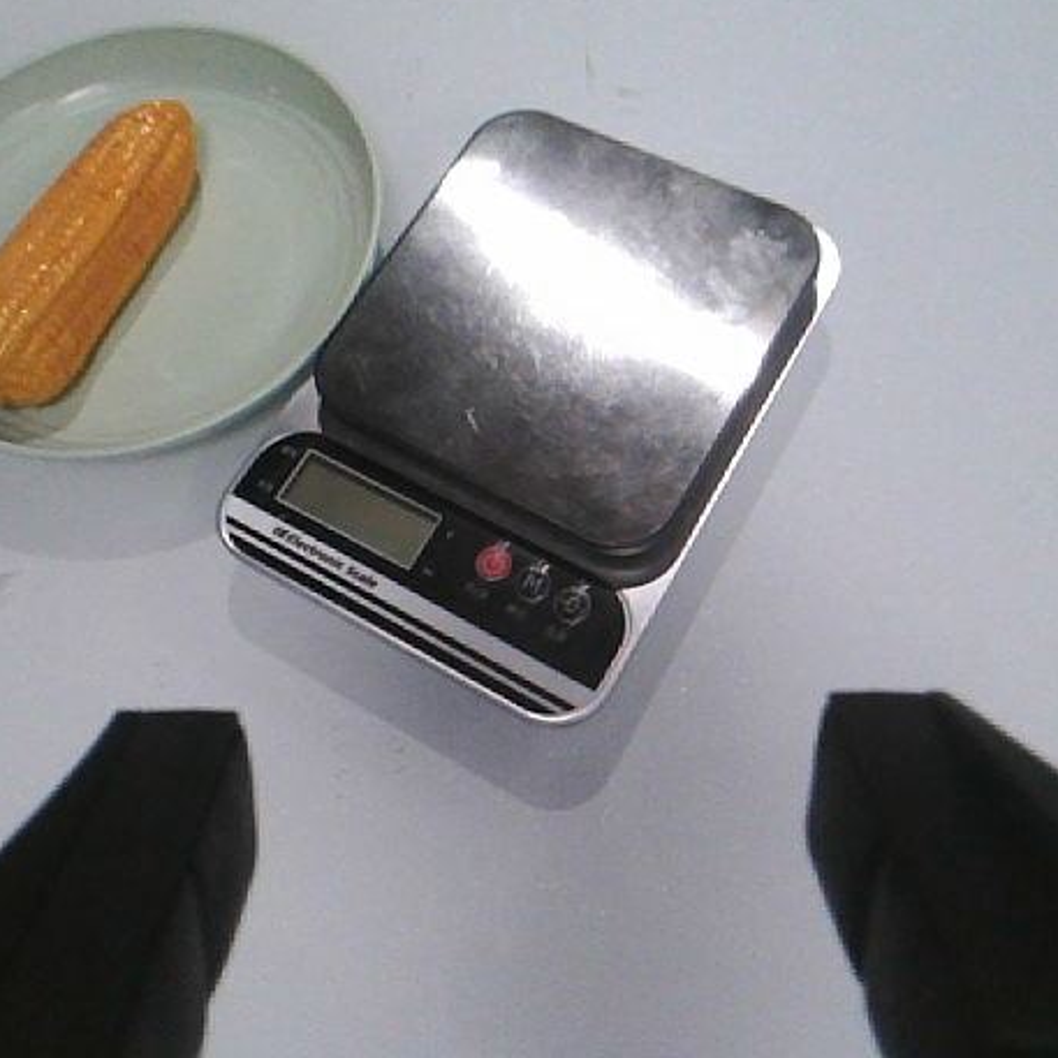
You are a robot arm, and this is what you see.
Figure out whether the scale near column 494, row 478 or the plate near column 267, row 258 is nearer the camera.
scale

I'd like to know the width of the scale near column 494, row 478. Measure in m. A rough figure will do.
0.14

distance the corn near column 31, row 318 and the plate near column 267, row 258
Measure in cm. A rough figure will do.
9

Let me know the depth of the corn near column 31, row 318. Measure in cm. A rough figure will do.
40

